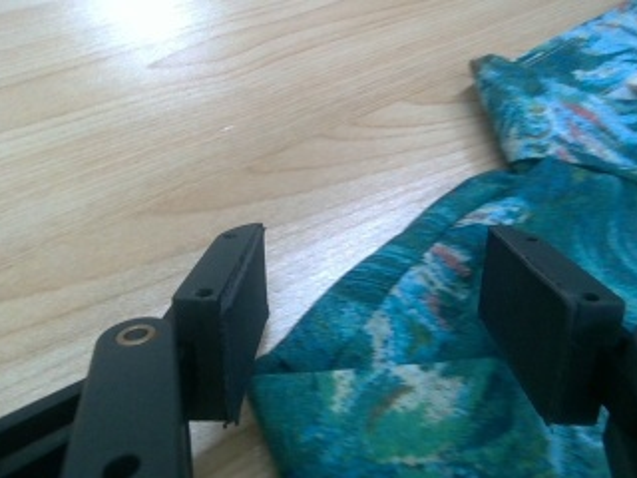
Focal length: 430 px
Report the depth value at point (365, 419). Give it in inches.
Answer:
I'd estimate 3.6 in.
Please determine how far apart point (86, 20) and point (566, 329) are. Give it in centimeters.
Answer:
Around 18.0 cm.
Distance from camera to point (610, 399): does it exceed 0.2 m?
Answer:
No.
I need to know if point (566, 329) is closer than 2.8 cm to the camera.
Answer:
No.
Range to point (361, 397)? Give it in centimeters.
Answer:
Approximately 9.4 cm.
